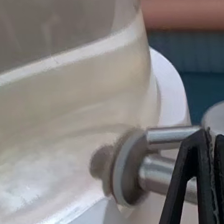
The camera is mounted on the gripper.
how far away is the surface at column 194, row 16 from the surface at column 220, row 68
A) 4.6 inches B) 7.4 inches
B)
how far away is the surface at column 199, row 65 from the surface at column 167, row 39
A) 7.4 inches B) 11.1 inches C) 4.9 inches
C)
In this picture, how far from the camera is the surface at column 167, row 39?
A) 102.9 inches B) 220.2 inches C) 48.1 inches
C)
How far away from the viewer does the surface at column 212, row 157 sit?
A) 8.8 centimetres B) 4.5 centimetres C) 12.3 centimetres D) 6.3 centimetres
C)
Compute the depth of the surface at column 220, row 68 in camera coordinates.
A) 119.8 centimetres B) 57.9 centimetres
A)
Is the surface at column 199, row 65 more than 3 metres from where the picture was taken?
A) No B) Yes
A)
